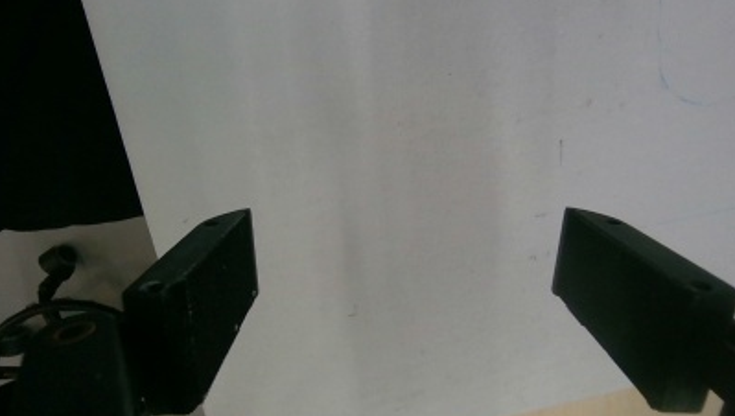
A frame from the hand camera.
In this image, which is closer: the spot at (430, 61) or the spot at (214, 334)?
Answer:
The spot at (214, 334).
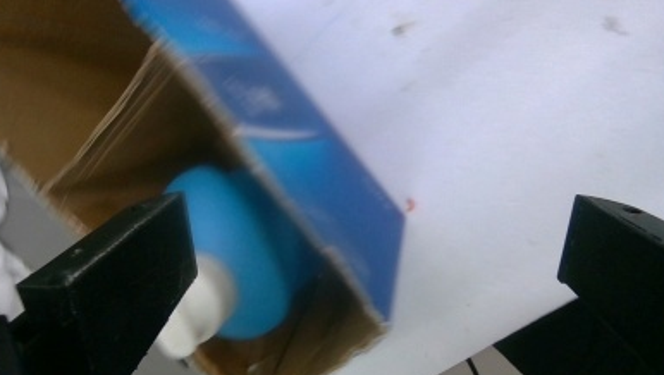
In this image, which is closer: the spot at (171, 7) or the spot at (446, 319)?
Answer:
The spot at (171, 7).
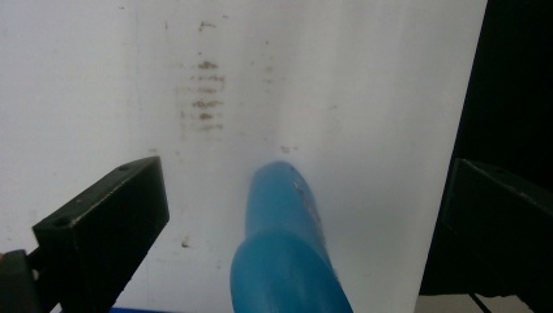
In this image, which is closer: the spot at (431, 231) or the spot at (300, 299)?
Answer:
The spot at (300, 299).
